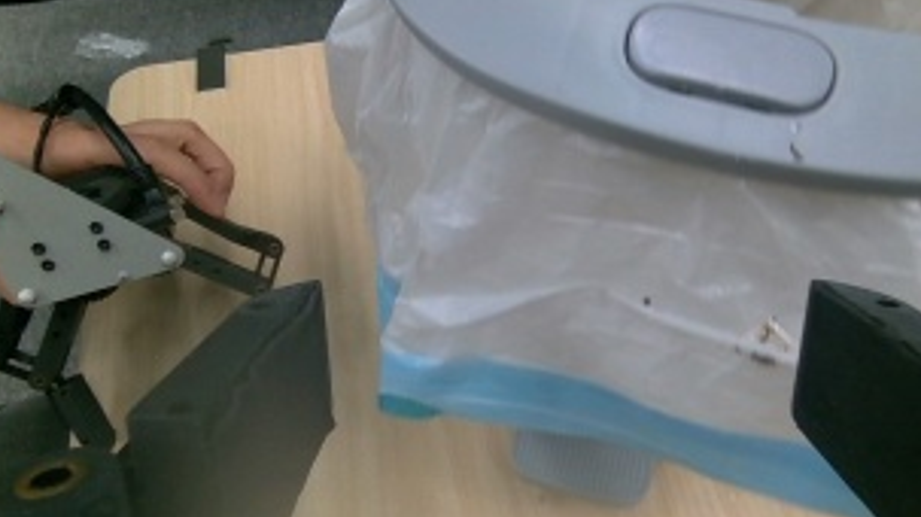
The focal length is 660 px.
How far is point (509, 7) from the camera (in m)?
0.141
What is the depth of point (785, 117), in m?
0.127
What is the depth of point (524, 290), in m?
0.169
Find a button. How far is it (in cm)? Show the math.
Position in the image: (731, 56)
Edge pixels: (631, 35), (832, 83)
Size in the image = sqrt((832 - 631)^2 + (83 - 35)^2) = 207 px
Real size ≈ 4.0 cm
Depth = focal length * real size / size in the image = 660 * 4.0 / 207 = 12.8 cm
